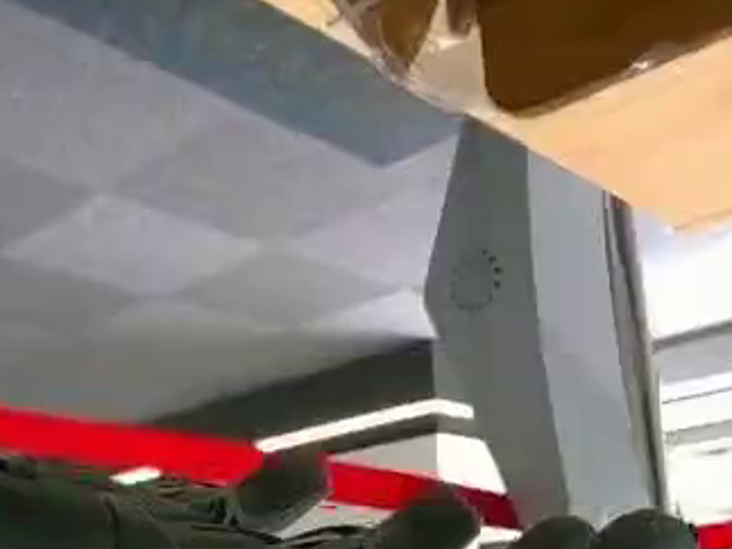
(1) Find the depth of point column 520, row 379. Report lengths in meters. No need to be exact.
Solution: Around 1.3 metres
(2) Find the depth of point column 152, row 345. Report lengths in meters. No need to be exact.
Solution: Around 3.5 metres
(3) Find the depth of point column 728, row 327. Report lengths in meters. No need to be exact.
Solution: Around 3.5 metres
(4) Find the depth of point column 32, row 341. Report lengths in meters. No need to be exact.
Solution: Around 3.4 metres
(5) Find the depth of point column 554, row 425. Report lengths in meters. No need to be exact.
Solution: Around 1.2 metres
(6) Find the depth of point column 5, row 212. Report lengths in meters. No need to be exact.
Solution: Around 2.4 metres
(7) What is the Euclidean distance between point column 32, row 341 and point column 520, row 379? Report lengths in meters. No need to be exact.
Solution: Around 2.5 metres
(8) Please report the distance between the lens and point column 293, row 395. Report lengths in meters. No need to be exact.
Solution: Around 4.0 metres
